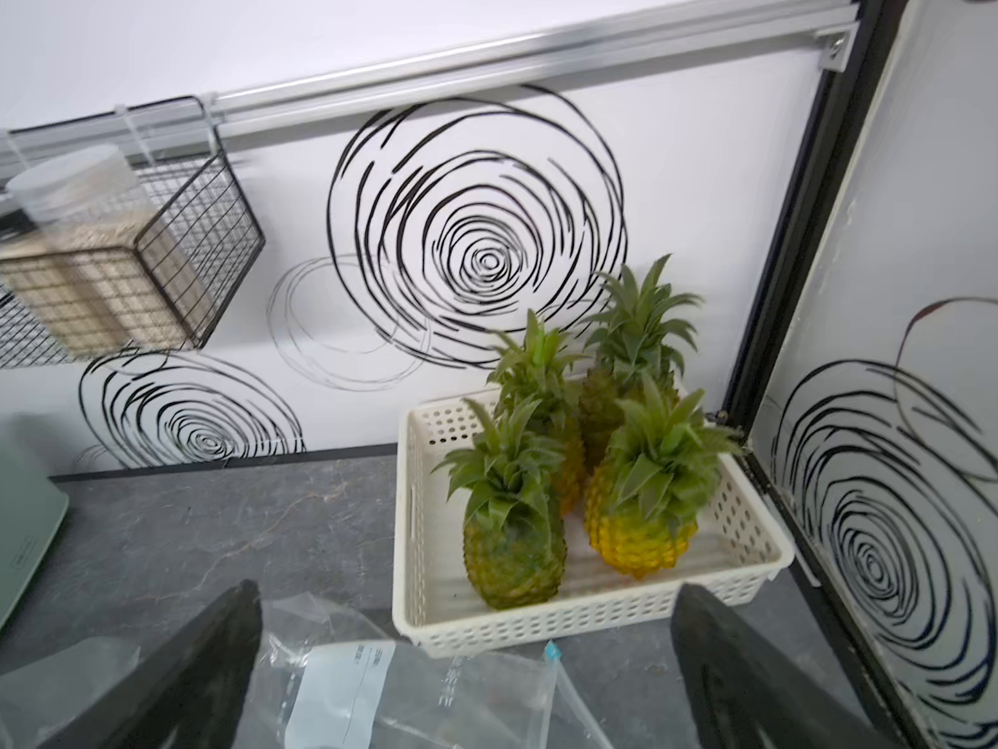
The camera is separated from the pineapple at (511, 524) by 34.7 centimetres.
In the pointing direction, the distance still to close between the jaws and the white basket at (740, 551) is 23.4 centimetres.
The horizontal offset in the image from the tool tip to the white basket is 26.0 centimetres to the right.
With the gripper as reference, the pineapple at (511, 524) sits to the right.
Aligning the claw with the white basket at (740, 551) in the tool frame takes 26.0 centimetres to the right and 25.1 centimetres down.
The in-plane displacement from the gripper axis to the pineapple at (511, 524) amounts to 3.3 centimetres to the right and 17.7 centimetres down.
